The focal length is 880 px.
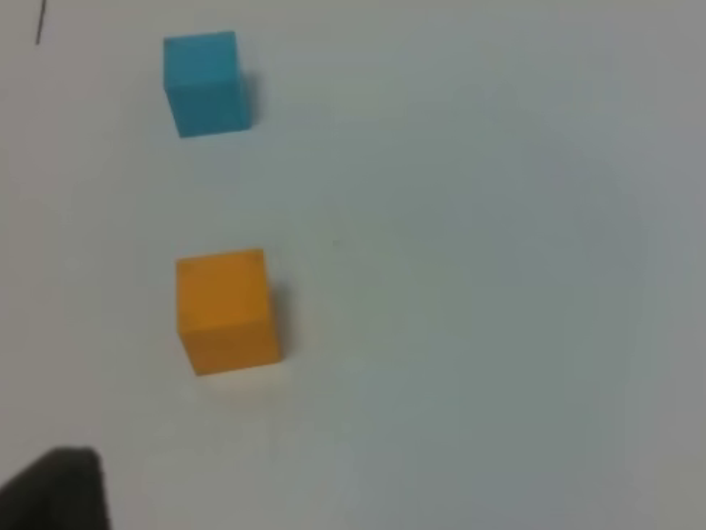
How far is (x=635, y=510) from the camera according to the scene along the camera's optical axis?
360 mm

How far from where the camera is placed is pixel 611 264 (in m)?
0.439

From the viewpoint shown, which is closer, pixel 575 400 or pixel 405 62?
pixel 575 400

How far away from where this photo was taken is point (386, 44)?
0.554m

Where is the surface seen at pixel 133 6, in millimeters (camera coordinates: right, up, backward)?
(-143, 169, -587)

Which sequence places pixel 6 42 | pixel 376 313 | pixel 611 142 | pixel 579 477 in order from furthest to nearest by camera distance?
pixel 6 42 → pixel 611 142 → pixel 376 313 → pixel 579 477

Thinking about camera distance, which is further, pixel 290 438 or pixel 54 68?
pixel 54 68

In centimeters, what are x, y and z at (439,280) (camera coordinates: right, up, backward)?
(4.3, -0.8, -43.7)

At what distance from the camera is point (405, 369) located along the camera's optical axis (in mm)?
405

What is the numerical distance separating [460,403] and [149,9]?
1.146 feet

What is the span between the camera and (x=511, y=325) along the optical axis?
419 millimetres

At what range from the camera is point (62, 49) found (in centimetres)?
56.1

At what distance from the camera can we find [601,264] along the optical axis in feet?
1.442

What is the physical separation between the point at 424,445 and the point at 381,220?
13.1cm

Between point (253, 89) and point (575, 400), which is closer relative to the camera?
point (575, 400)

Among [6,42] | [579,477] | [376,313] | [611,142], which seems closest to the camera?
[579,477]

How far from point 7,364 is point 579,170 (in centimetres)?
30.7

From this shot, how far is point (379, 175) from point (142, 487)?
0.677ft

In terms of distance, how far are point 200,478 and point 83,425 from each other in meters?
0.061

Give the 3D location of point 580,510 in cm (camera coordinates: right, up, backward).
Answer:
(9.3, -10.1, -36.1)

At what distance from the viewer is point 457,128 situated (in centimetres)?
50.5

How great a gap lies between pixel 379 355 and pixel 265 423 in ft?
0.201

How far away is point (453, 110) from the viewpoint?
1.686ft
